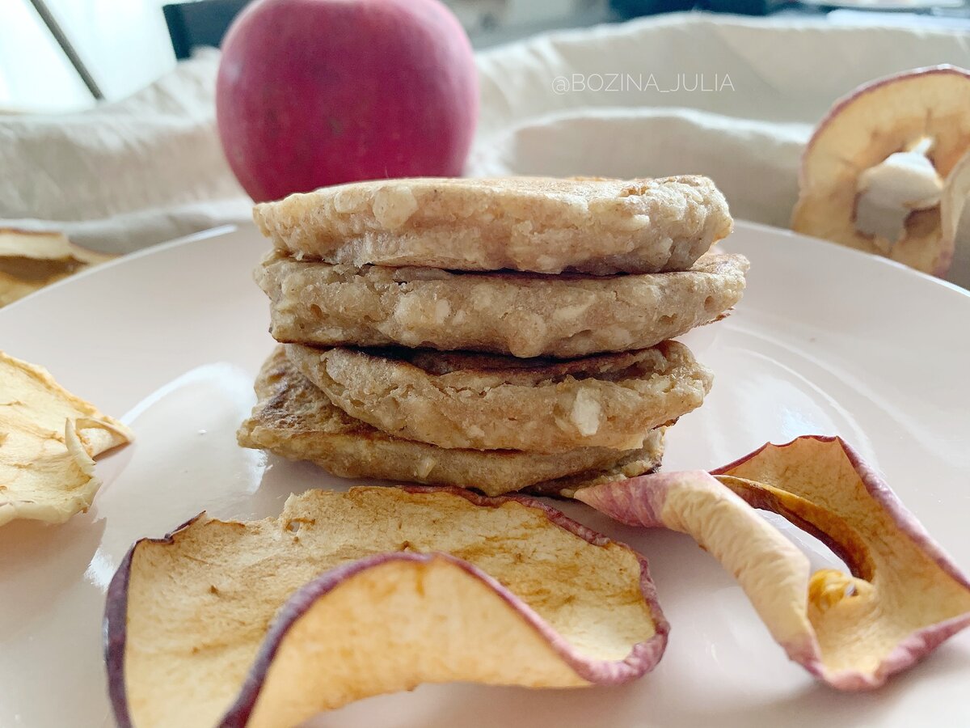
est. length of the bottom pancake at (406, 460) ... 7.7 centimeters
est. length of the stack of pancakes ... 8.3 centimeters
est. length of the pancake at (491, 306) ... 8.1 centimeters
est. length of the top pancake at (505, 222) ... 7.9 centimeters
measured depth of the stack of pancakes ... 18.2 centimeters
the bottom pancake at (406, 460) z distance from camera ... 19.6 centimeters
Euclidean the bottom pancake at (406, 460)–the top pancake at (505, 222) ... 4.9 centimeters
